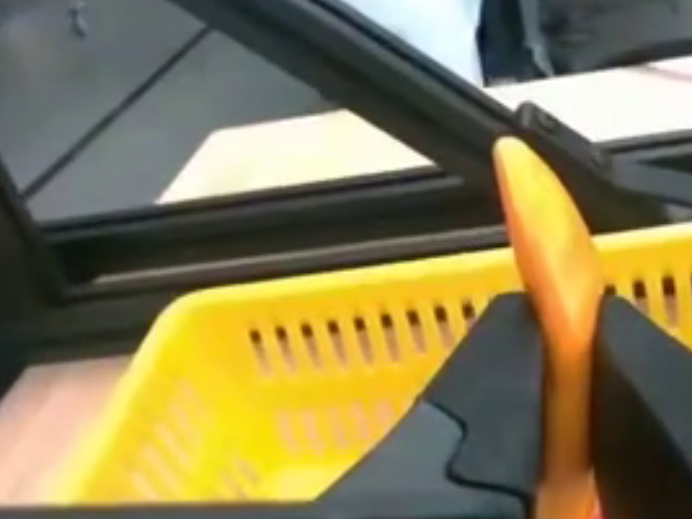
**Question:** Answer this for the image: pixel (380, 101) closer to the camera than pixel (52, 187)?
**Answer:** Yes

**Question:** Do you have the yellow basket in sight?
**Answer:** Yes

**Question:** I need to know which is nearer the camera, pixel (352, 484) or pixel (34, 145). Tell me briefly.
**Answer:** Weighing pixel (352, 484) against pixel (34, 145) for camera distance, the nearer is pixel (352, 484).

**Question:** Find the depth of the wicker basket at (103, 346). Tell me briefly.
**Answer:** No wicker basket in view, so I can't say.

